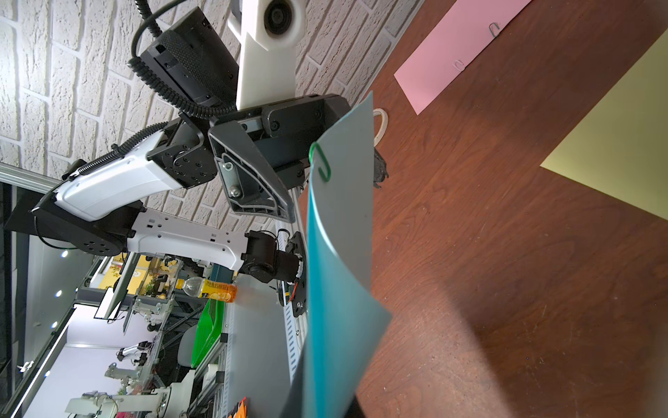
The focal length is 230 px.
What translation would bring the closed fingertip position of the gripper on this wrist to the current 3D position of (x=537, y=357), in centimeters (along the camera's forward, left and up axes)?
(10.2, -18.0, -6.8)

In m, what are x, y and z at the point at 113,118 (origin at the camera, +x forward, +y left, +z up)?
(0.585, 0.520, 0.202)

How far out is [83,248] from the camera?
1.205ft

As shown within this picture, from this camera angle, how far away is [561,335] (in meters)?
0.19

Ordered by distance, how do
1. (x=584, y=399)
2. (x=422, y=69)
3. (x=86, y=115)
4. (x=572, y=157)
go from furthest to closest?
(x=86, y=115) > (x=422, y=69) > (x=572, y=157) > (x=584, y=399)

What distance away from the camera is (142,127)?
0.61 meters

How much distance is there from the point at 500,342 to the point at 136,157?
42.4 cm

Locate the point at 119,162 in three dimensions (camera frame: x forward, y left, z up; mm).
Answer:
(285, 246, 48)

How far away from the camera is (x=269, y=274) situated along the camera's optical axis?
52.1 cm

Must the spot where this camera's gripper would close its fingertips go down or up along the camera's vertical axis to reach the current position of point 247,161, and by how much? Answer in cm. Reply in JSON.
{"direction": "up", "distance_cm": 7.9}

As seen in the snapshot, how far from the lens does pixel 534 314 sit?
0.21 meters

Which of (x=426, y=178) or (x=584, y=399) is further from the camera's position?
(x=426, y=178)

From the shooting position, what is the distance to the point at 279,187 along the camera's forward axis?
0.16m

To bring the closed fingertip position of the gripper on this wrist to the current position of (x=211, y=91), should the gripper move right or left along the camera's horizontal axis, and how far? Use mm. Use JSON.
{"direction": "left", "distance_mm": 96}

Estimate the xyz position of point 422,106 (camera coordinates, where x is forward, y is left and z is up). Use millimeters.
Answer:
(400, -171, 158)

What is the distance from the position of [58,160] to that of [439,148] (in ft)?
2.99

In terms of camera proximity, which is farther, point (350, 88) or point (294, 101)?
point (350, 88)

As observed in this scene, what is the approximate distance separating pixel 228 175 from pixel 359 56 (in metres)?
0.57

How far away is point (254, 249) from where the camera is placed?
1.684 ft

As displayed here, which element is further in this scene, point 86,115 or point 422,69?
point 86,115

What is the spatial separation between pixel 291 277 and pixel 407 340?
0.31 metres

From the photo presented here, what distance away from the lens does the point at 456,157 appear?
12.48 inches

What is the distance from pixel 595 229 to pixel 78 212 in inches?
23.16

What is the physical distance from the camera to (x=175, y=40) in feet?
0.58

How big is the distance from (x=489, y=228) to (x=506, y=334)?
97 millimetres

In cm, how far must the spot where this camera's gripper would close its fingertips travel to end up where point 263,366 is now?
56.9

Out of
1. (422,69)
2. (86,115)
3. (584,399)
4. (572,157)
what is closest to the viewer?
(584,399)
